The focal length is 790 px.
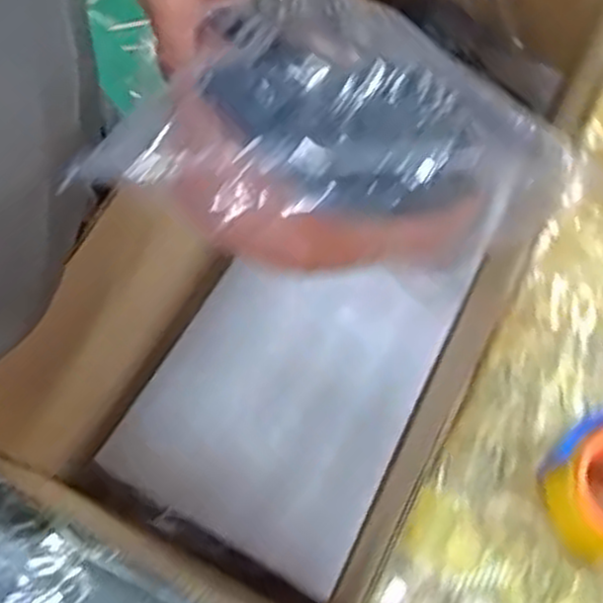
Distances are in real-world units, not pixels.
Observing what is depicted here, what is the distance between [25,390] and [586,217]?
0.512m

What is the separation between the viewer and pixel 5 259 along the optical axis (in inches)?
15.64

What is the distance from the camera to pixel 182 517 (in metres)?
0.823

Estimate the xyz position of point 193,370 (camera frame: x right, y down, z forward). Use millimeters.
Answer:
(-116, 71, 870)

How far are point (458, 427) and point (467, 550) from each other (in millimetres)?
93

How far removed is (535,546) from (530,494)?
3.9cm

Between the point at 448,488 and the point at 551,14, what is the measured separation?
2.099ft

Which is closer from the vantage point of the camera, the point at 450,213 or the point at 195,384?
the point at 450,213

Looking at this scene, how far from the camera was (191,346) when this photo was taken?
87.7cm

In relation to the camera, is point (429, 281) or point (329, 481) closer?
point (329, 481)

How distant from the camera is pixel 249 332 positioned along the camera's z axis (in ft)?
2.956

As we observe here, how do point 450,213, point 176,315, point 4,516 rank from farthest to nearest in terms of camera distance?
point 176,315 → point 4,516 → point 450,213

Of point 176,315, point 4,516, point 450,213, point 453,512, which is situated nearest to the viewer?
point 450,213

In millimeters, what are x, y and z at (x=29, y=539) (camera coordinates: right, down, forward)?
(-233, 200, 717)

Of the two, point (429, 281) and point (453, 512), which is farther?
point (429, 281)

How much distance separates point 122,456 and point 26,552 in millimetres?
150

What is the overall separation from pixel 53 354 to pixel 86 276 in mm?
70

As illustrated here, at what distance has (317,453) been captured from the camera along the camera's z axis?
87.4 cm

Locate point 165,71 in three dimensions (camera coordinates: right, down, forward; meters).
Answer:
(-0.084, -0.142, 0.475)

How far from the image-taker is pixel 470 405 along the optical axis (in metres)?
0.675

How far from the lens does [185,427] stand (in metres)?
0.849

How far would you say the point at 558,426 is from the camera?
2.179 ft

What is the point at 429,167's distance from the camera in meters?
0.398
